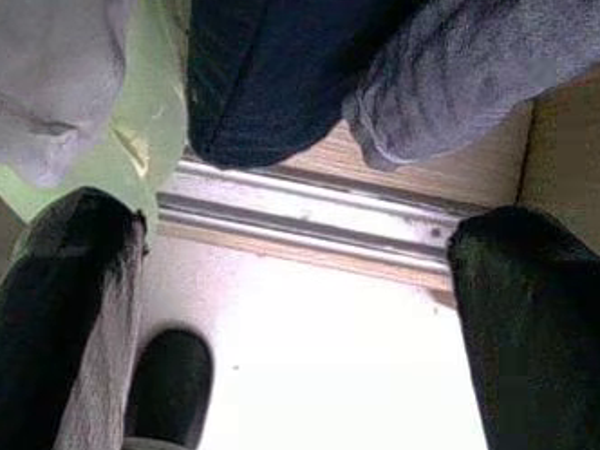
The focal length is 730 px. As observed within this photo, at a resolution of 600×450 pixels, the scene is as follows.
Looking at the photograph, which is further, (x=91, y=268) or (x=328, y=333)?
(x=328, y=333)

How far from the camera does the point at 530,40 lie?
149mm

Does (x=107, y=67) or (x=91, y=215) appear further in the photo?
(x=107, y=67)

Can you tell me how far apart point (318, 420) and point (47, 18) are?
51.4cm

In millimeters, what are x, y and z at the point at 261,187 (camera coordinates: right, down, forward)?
(-31, -30, 576)

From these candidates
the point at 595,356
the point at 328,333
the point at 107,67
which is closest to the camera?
the point at 595,356

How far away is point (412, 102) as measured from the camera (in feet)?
0.651

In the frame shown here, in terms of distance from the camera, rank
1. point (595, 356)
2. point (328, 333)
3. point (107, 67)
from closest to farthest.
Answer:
point (595, 356)
point (107, 67)
point (328, 333)

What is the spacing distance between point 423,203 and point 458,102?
0.416 m

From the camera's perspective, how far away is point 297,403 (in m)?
0.657

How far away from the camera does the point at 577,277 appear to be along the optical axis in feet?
0.255

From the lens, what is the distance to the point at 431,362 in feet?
2.179

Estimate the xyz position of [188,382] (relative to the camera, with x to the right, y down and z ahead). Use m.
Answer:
(-0.093, 0.130, 0.608)

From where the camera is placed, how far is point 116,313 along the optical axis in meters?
0.081

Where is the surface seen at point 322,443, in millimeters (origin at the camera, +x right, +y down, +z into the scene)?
(19, 193, 659)

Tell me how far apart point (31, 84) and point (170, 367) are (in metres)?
0.426

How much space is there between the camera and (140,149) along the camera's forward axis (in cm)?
38.8

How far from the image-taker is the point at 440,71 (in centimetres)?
17.9

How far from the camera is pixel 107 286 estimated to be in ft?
0.249

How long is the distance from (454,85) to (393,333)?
0.503 meters

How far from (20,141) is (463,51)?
0.143 meters

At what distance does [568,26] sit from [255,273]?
1.749 feet
